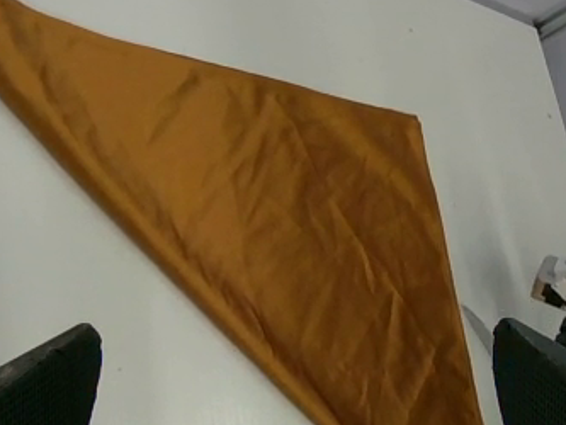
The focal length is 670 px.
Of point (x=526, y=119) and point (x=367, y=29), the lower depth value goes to point (x=367, y=29).
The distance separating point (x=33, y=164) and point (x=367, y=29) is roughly 39.0cm.
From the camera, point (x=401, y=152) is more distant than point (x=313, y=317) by 13.6cm.
